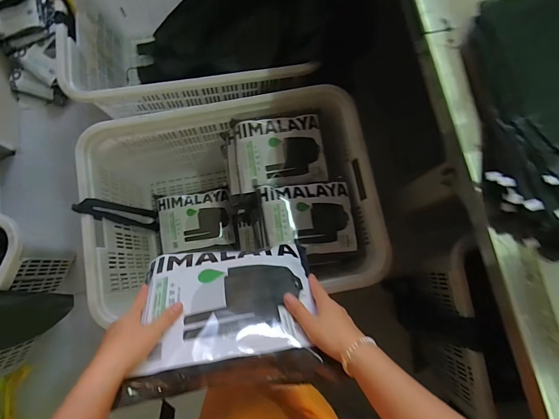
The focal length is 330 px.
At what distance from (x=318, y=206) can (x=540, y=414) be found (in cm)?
60.3

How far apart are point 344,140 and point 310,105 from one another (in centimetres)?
14.9

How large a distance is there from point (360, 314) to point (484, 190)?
986 millimetres

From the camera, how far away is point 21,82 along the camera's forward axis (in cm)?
126.8

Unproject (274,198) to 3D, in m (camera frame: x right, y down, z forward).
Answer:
(-0.016, -0.032, 0.919)

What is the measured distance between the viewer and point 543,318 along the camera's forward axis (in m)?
0.456

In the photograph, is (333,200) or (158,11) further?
(158,11)

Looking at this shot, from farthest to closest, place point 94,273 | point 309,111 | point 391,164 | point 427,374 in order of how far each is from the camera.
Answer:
point 391,164 > point 427,374 > point 309,111 > point 94,273

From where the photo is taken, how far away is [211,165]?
128.0 cm

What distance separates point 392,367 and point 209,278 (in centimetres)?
27.5

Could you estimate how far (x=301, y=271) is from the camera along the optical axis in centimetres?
52.7

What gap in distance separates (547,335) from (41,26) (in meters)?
1.740

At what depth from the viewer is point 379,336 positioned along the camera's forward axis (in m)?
1.291

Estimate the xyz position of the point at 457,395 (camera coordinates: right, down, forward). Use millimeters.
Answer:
(552, 582, 1065)

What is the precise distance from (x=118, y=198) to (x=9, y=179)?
0.590m

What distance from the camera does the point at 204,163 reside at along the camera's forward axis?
4.170 ft

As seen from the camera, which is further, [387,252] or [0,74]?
[0,74]

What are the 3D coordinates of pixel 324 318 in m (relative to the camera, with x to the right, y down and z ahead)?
(0.058, 0.143, 0.436)

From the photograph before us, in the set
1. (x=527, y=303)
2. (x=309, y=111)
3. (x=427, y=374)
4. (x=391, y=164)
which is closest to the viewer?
(x=527, y=303)

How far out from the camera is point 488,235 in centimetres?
48.6

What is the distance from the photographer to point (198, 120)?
0.981 m

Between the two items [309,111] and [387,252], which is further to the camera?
[309,111]

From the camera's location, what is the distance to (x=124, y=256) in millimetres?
1019
